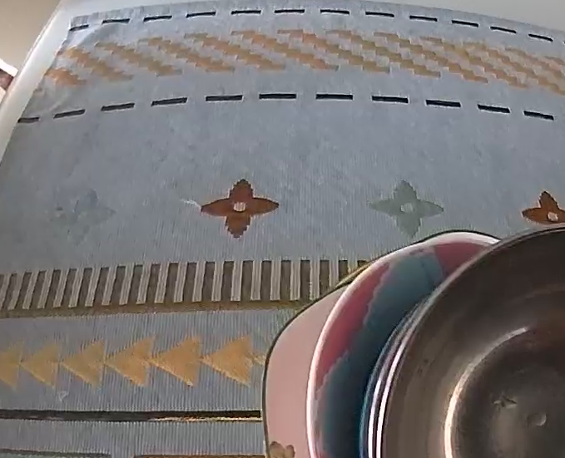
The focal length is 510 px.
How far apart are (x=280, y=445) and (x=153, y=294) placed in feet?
0.404

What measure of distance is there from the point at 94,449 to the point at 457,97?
1.092ft

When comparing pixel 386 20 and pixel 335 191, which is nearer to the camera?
pixel 335 191

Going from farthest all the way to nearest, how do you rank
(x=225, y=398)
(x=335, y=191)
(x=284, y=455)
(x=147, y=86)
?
1. (x=147, y=86)
2. (x=335, y=191)
3. (x=225, y=398)
4. (x=284, y=455)

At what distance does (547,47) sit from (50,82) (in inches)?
17.00

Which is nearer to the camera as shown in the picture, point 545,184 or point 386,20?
point 545,184

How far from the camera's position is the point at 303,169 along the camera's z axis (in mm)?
318

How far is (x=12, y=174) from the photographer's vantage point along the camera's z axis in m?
0.327

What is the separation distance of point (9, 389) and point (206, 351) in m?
0.114

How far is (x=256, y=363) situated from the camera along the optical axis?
246 millimetres

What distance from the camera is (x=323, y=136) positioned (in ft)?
1.098

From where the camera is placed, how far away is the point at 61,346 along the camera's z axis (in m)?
0.254

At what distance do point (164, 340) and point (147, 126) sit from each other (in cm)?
16.1

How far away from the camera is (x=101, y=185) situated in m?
0.316

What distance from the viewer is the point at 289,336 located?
7.86 inches

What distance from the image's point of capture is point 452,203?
303 millimetres

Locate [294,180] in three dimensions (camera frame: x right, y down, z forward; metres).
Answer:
(0.007, -0.030, 0.313)

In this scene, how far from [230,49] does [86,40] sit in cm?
13.6

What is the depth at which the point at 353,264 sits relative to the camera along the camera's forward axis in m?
0.278

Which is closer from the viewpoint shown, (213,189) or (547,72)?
(213,189)

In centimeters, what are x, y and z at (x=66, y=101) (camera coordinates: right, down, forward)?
(-16.7, -10.6, 36.8)

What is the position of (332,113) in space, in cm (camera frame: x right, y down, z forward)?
(3.3, -8.1, 34.8)

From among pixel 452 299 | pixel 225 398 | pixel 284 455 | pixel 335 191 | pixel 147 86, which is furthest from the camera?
pixel 147 86
